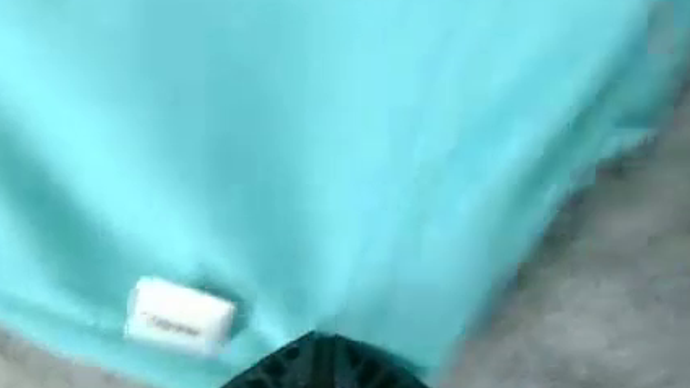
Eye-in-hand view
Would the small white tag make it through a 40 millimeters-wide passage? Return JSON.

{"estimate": true}

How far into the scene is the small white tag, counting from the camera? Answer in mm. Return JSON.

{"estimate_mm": 162}

